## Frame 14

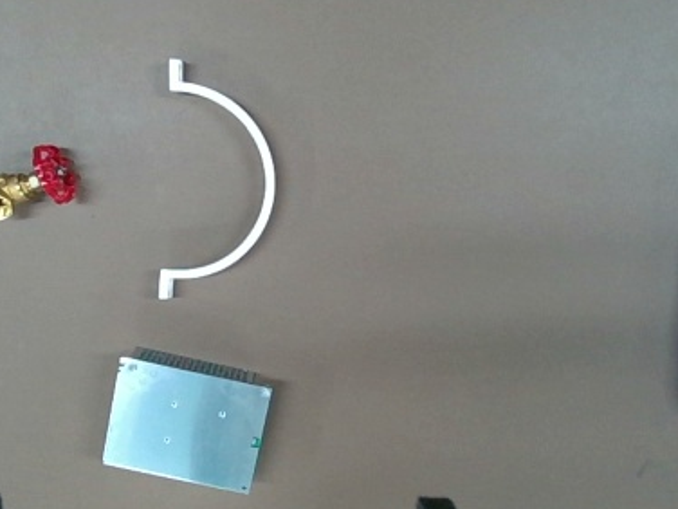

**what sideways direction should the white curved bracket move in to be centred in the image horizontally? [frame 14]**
Right.

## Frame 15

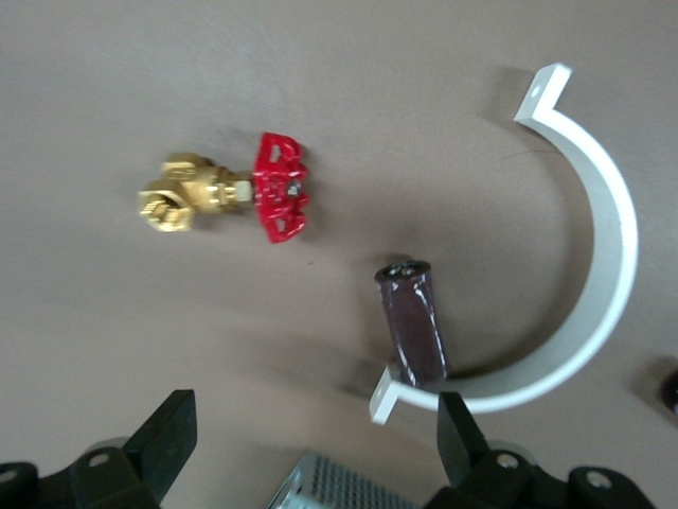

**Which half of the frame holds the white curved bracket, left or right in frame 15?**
Right.

